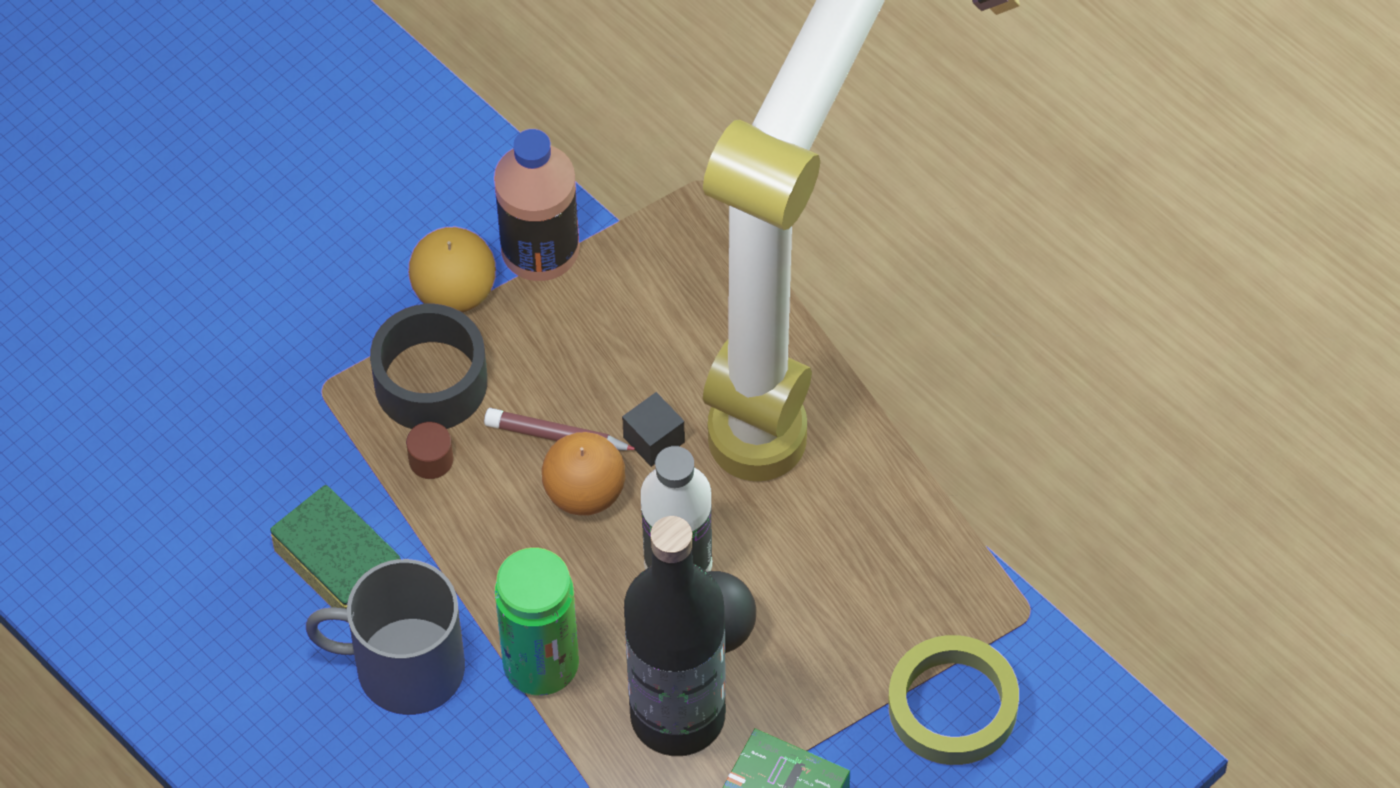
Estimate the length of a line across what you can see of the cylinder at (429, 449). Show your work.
Actual size: about 4.6 cm
Opposite edges: (426, 422), (433, 478)
Size in the image = sqrt((433 - 426)^2 + (478 - 422)^2) = 56 px
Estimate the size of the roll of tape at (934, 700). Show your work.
Actual size: about 10.2 cm
Opposite edges: (888, 700), (1018, 700)
Size in the image = 1018 - 888 = 130 px
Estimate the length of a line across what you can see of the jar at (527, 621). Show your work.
Actual size: about 5.9 cm
Opposite edges: (498, 624), (575, 618)
Size in the image = sqrt((575 - 498)^2 + (624 - 618)^2) = 77 px
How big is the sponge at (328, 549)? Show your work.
Actual size: about 6.7 cm
Opposite edges: (301, 577), (360, 518)
Size in the image = sqrt((360 - 301)^2 + (577 - 518)^2) = 83 px
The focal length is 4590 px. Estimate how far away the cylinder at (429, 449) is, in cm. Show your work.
Depth = focal length * actual size / size in the image = 4590 * 4.6 / 56 = 377.0 cm
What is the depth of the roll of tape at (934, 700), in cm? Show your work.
Depth = focal length * actual size / size in the image = 4590 * 10.2 / 130 = 360.1 cm
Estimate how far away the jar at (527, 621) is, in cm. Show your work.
Depth = focal length * actual size / size in the image = 4590 * 5.9 / 77 = 351.7 cm
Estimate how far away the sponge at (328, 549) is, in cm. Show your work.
Depth = focal length * actual size / size in the image = 4590 * 6.7 / 83 = 370.5 cm
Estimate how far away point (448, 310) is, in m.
3.763
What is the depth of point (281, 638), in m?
3.672
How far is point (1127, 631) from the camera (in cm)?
470.1
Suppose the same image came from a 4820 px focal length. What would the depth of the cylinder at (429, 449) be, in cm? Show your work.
Depth = focal length * actual size / size in the image = 4820 * 4.6 / 56 = 395.9 cm
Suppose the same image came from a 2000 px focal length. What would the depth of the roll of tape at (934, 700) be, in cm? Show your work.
Depth = focal length * actual size / size in the image = 2000 * 10.2 / 130 = 156.9 cm
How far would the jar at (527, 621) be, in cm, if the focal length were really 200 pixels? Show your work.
Depth = focal length * actual size / size in the image = 200 * 5.9 / 77 = 15.3 cm
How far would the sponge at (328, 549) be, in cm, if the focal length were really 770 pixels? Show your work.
Depth = focal length * actual size / size in the image = 770 * 6.7 / 83 = 62.2 cm
